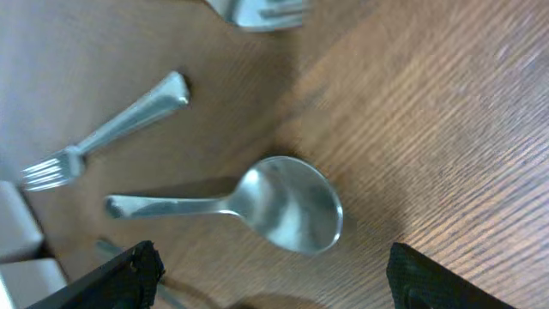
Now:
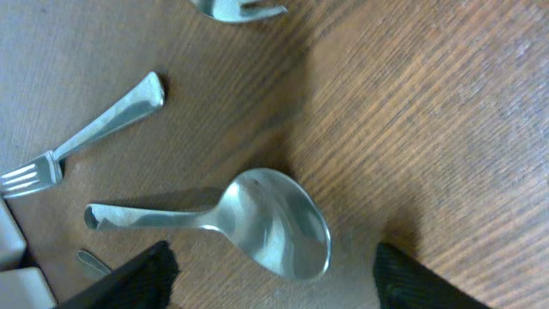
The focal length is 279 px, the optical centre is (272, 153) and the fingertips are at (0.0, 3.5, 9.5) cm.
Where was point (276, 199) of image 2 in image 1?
[292, 183]
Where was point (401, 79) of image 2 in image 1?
[400, 78]
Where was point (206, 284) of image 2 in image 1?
[223, 266]
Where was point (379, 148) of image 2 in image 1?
[382, 138]
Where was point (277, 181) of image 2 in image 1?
[294, 166]
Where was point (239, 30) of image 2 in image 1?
[260, 37]
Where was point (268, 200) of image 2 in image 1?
[284, 184]
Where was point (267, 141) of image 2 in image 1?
[282, 133]
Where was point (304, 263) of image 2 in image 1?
[316, 238]
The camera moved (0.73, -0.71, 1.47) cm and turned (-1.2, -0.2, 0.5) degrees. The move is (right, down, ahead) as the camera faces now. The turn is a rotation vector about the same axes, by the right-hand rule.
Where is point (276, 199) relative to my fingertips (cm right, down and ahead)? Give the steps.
In image 1: (292, 183)
Lens distortion: small
Corrected for the turn = (292, 183) rotated by (1.2, 0.2, -0.5) degrees = (293, 177)
Parallax in y = 177 - 199 = -22 px
Pixels from centre = 177 - 153 = 24 px
Depth = (focal length * move down - pixels from centre * move ahead) / parallax = (279 * (-0.71) - 24 * 1.47) / (-22) = (-198.09 - 35.28) / (-22) = -233.37 / (-22) = 10.6 cm
Right of the camera = (x - centre x) * depth / focal length = (276 - 272) * 10.6 / 279 = 0.2 cm
Down from the camera = (y - centre y) * depth / focal length = (199 - 153) * 10.6 / 279 = 1.7 cm
From the fingertips = (right, down, depth) - fingertips = (0.2, 1.7, 10.6) - (0.0, 3.5, 9.5) = (0.2, -1.8, 1.1) cm
If I closed now, would that point be between the fingertips? no
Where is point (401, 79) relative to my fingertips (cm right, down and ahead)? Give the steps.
In image 1: (400, 78)
Lens distortion: small
Corrected for the turn = (400, 78) rotated by (1.2, 0.2, -0.5) degrees = (401, 70)
Parallax in y = 70 - 79 = -9 px, too small to triangulate
Estimated depth ≈ 8.8 cm
Right of the camera = (x - centre x) * depth / focal length = (401 - 272) * 8.8 / 279 = 4.1 cm
Down from the camera = (y - centre y) * depth / focal length = (79 - 153) * 8.8 / 279 = -2.3 cm
From the fingertips = (right, down, depth) - fingertips = (4.1, -2.3, 8.8) - (0.0, 3.5, 9.5) = (4.1, -5.8, -0.7) cm
If I closed now, would that point be between the fingertips? no
